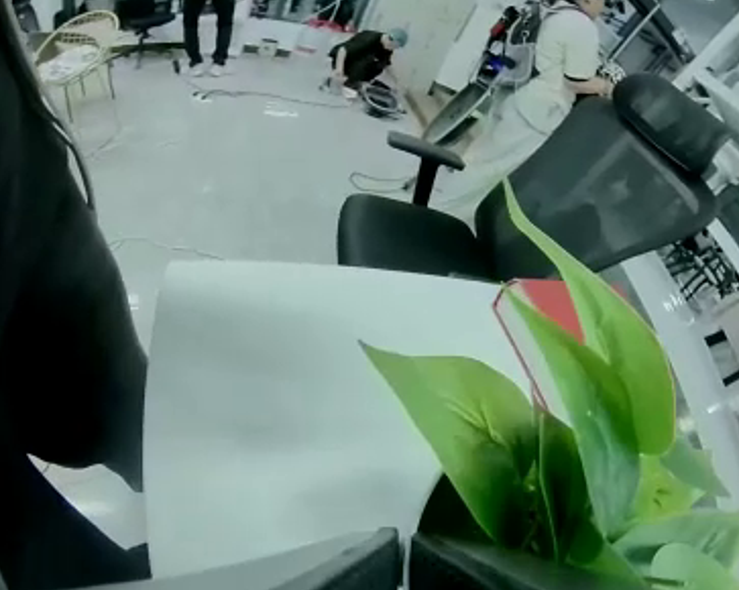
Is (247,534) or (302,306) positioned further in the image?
(302,306)

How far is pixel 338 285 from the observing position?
29.4cm

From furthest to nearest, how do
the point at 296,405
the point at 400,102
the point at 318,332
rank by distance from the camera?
the point at 400,102 > the point at 318,332 > the point at 296,405

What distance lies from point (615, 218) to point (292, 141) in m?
2.048

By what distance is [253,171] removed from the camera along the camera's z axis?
1.778m

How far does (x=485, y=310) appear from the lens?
0.337 metres

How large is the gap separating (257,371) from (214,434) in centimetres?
5.5

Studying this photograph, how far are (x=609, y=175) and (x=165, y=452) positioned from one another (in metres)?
0.949

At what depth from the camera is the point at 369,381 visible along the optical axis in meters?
0.240

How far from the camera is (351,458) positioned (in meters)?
0.197

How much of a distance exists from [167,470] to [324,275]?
8.13 inches

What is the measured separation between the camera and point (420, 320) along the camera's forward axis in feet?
0.978

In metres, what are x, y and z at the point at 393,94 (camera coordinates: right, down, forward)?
(0.223, -2.251, 3.322)

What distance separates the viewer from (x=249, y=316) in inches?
9.78

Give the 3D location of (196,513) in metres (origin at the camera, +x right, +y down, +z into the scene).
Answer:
(-0.114, 0.128, 0.148)

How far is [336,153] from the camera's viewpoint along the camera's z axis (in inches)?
84.84

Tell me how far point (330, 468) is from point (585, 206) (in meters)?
0.825

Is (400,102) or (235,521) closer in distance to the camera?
(235,521)

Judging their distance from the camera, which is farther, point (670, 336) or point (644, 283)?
point (644, 283)

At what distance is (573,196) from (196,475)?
92.2cm

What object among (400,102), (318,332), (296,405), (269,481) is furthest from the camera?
(400,102)

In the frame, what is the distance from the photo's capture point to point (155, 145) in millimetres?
1752

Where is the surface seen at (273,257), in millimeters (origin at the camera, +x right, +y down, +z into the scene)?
(-431, -178, 1414)
